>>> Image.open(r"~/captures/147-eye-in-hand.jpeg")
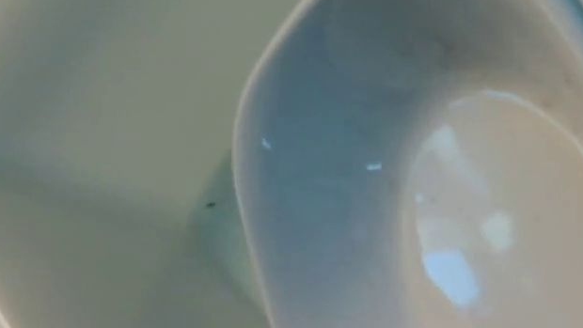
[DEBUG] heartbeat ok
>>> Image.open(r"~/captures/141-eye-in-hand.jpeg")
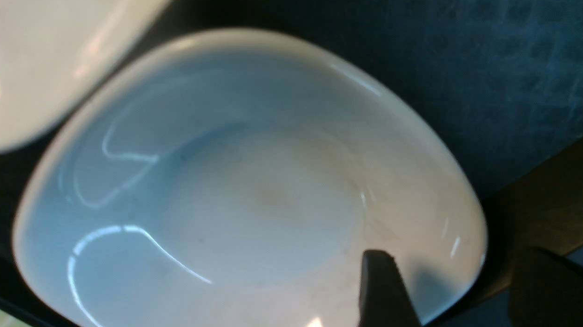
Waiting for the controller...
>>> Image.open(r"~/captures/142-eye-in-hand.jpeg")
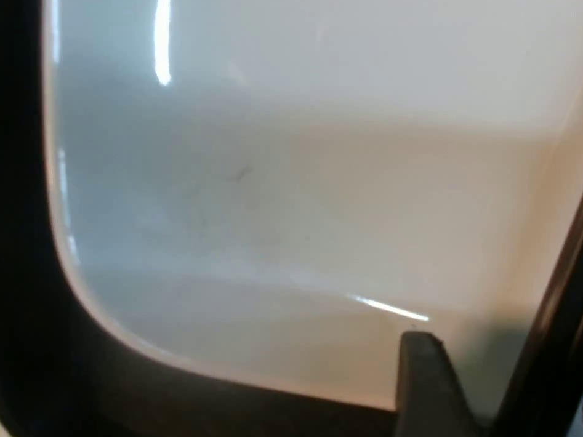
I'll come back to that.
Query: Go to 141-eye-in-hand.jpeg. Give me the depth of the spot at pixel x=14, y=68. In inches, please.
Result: The camera is 4 inches from the spot at pixel x=14, y=68.
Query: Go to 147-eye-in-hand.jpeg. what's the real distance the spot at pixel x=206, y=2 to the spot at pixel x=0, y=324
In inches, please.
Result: Just about 7 inches.
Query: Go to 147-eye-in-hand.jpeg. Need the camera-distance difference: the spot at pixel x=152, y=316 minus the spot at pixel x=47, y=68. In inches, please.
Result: Something like -2 inches.
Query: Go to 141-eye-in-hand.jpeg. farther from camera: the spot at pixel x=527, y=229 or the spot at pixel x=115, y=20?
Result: The spot at pixel x=527, y=229, I'd say.
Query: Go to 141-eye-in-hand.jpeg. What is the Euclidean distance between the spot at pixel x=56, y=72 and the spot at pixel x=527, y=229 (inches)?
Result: 5 inches
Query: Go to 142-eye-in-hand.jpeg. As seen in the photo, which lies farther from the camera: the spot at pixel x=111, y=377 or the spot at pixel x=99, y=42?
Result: The spot at pixel x=111, y=377, I'd say.
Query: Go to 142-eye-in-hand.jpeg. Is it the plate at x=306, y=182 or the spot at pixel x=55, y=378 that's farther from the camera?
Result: My answer is the spot at pixel x=55, y=378.
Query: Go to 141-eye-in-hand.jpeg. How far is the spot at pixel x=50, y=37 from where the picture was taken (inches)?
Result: The spot at pixel x=50, y=37 sits about 4 inches away.
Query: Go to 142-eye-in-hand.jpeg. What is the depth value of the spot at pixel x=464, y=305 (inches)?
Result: Somewhere near 5 inches.
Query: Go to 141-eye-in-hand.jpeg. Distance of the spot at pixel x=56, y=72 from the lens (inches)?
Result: About 4 inches from the camera.
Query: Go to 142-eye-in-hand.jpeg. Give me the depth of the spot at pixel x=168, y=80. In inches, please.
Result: About 4 inches from the camera.
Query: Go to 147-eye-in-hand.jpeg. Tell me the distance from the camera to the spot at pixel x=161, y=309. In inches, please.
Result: Depth: 13 inches.
